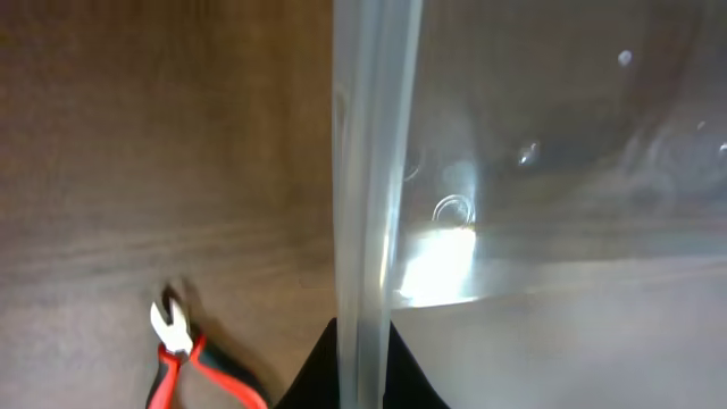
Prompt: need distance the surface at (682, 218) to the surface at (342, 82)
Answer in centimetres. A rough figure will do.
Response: 22 centimetres

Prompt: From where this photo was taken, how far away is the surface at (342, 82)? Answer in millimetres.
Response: 158 millimetres

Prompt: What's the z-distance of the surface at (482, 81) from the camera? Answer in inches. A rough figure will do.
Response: 7 inches

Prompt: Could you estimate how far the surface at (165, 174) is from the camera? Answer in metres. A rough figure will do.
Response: 0.16 metres

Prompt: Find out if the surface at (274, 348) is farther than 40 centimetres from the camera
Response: No

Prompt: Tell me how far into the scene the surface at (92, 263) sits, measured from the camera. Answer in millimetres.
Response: 174 millimetres

